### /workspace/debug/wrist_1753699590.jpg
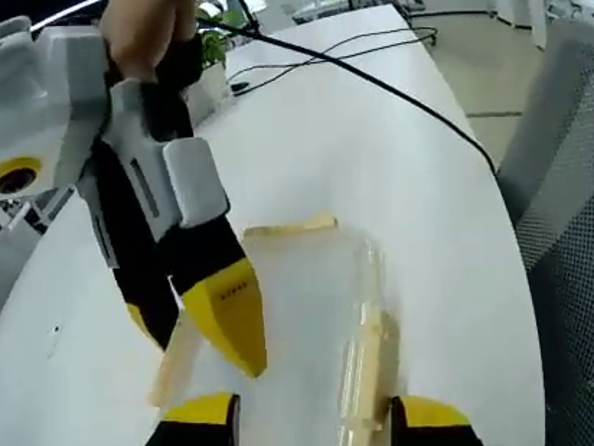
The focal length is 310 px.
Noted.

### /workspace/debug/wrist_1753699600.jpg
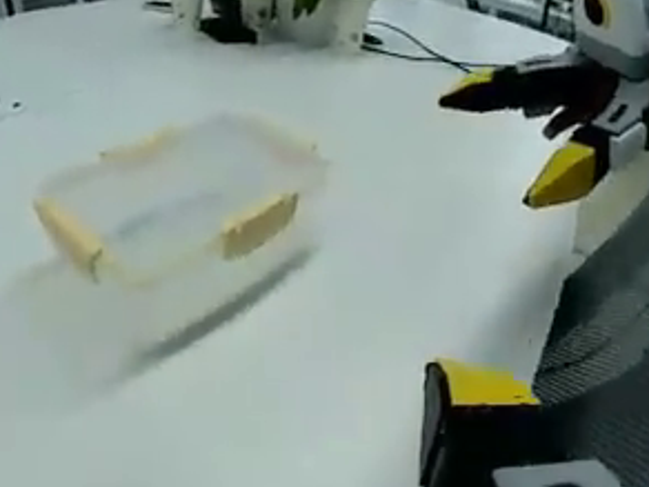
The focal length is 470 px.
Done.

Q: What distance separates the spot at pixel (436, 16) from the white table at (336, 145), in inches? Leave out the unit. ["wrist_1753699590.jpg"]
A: 221.9
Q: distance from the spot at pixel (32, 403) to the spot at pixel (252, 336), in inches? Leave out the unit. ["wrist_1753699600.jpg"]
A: 5.1
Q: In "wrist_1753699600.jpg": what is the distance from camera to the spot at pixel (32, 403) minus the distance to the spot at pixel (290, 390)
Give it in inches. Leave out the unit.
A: -2.1
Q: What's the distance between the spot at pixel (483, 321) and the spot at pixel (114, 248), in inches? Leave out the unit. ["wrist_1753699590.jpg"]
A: 9.0
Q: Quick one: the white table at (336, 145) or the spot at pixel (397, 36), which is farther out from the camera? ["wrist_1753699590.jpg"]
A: spot at pixel (397, 36)
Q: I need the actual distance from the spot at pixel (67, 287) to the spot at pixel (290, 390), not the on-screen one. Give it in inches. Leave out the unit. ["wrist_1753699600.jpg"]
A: 6.0
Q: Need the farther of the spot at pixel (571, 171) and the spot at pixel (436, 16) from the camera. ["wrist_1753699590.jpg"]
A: spot at pixel (436, 16)
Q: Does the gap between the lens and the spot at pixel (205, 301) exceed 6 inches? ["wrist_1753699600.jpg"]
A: Yes.
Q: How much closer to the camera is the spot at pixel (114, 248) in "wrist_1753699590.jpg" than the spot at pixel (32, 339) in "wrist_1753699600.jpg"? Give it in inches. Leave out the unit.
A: 3.2
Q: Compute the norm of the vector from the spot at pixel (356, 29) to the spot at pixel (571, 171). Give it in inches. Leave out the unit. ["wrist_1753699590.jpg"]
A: 38.5
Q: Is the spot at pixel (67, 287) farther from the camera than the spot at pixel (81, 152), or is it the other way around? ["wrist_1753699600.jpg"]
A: spot at pixel (81, 152)
